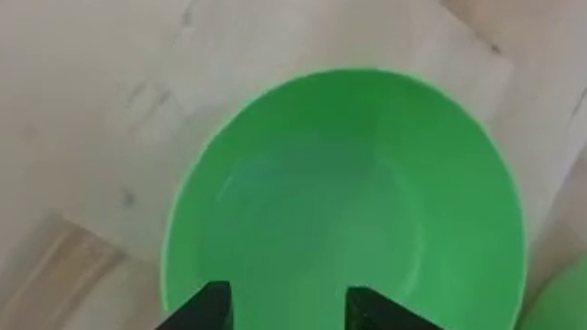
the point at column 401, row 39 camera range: 9.9 inches.
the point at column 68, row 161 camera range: 8.2 inches.
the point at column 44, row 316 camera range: 8.0 inches.
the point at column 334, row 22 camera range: 9.6 inches.
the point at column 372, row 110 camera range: 8.6 inches.
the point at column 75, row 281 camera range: 8.2 inches.
